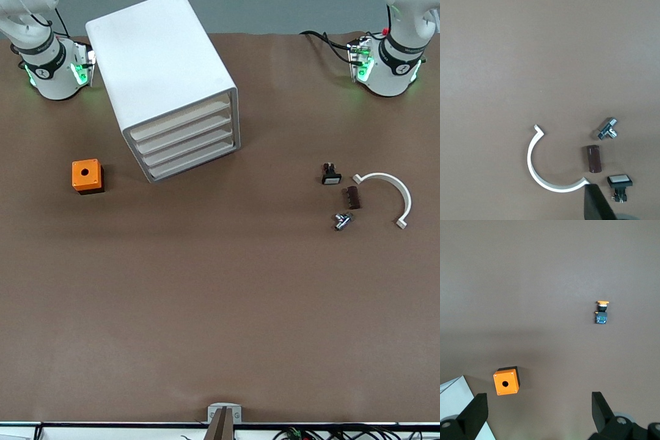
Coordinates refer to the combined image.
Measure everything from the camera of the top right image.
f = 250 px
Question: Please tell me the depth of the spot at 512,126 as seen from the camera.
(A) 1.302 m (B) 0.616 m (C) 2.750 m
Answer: B

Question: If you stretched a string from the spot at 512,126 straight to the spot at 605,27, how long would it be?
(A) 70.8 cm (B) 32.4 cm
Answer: B

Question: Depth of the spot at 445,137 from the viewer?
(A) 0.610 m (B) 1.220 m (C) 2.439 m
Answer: A

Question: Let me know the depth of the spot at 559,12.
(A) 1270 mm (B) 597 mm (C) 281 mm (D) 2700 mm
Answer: B

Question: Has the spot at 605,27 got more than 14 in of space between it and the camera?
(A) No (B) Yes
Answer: B

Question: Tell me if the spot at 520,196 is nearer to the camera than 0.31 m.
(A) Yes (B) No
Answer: B

